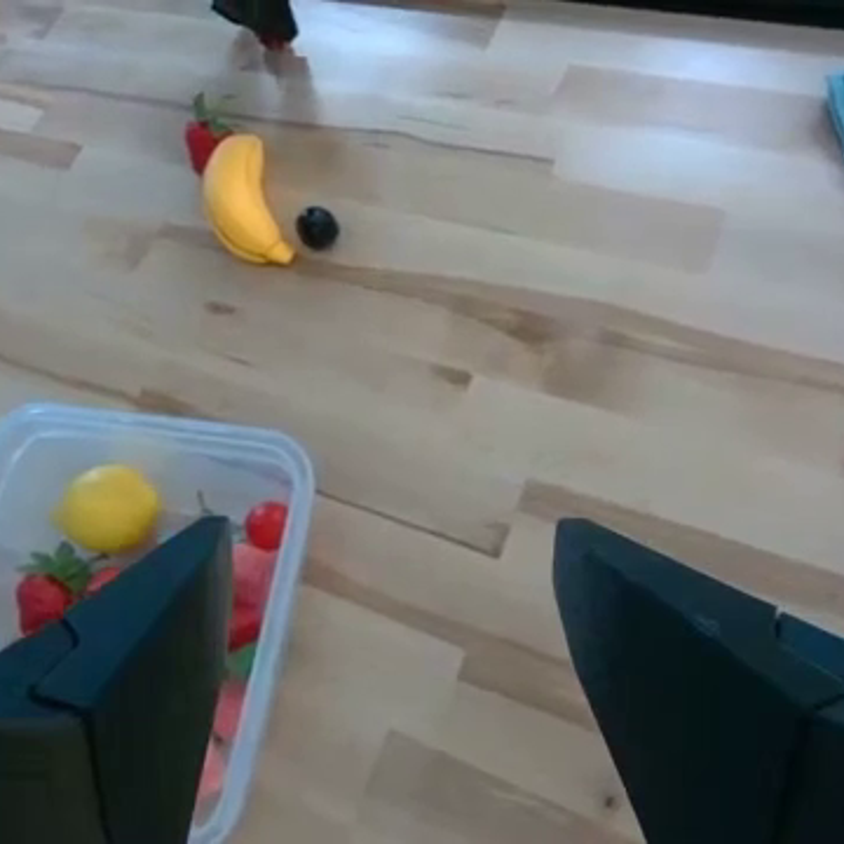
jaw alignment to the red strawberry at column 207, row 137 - 9.5 cm left and 5.3 cm up
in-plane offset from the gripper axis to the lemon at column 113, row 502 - 12.0 cm left and 11.0 cm down
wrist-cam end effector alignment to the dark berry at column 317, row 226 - 2.5 cm left and 0.5 cm up
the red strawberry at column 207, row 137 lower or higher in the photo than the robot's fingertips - higher
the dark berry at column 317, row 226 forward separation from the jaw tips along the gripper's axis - 35.1 cm
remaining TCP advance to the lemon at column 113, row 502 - 23.2 cm
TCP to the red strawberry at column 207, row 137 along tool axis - 41.0 cm
